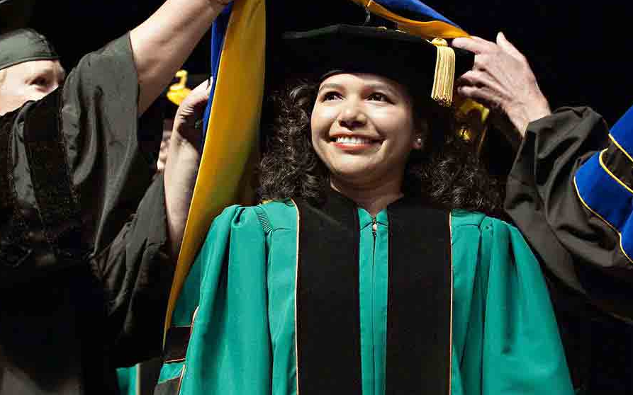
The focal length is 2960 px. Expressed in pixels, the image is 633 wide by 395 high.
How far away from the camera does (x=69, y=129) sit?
23.5ft

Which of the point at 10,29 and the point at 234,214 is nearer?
the point at 234,214

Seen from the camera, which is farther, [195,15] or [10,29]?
[10,29]

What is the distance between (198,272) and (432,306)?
26.5 inches

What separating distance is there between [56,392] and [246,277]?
82 centimetres

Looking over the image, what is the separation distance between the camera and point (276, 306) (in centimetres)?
705

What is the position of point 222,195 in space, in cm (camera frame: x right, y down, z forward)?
(-24, 0, 752)

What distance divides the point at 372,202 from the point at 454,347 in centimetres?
62

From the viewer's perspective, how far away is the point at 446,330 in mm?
7009

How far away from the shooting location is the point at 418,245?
7.20 meters

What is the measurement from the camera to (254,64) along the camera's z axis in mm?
7635

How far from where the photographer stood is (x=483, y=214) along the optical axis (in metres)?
7.49

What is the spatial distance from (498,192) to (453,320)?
86cm

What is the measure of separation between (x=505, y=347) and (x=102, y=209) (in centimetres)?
102

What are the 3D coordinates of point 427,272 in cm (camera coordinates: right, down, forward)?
(27, 18, 711)

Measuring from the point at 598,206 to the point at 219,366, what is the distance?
97 cm

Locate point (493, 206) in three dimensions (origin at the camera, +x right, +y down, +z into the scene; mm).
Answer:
(460, 23, 7658)

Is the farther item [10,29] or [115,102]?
[10,29]

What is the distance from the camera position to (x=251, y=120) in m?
7.63

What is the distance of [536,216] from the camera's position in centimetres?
732

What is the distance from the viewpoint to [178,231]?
25.2 ft
